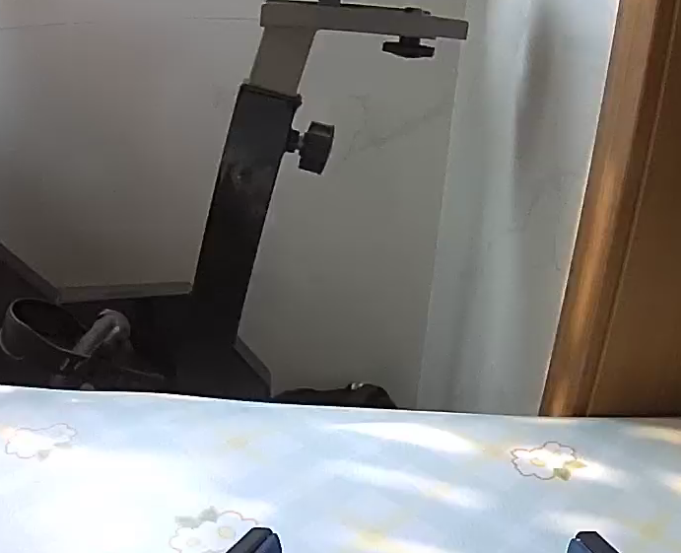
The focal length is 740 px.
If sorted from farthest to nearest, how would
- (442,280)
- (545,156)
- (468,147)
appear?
1. (442,280)
2. (468,147)
3. (545,156)

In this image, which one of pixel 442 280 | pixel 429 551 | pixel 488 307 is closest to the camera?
pixel 429 551

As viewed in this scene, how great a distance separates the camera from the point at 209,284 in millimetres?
802

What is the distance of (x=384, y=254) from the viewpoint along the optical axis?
3.665ft

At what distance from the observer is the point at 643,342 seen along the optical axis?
486mm

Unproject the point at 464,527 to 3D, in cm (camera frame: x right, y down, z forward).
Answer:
(6.5, 13.3, 37.2)

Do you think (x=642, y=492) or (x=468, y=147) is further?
(x=468, y=147)

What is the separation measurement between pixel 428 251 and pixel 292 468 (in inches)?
29.04

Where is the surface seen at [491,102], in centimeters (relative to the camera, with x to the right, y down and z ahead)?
(16.9, -20.4, 82.5)

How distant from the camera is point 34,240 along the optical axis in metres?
1.08

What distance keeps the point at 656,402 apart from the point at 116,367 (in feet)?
1.47

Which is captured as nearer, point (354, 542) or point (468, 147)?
point (354, 542)

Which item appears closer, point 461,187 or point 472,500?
point 472,500

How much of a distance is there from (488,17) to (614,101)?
0.43m

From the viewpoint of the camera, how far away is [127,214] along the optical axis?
42.31 inches

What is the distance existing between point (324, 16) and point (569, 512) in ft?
1.71

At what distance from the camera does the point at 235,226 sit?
0.78 metres

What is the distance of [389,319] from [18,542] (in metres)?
0.86

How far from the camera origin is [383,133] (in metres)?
1.04

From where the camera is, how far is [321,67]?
1.00 meters

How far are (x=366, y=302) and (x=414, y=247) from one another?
114 mm

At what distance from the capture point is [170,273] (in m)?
1.11

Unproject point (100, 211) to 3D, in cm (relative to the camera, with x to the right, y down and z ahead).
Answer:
(-36.2, -10.3, 107.0)
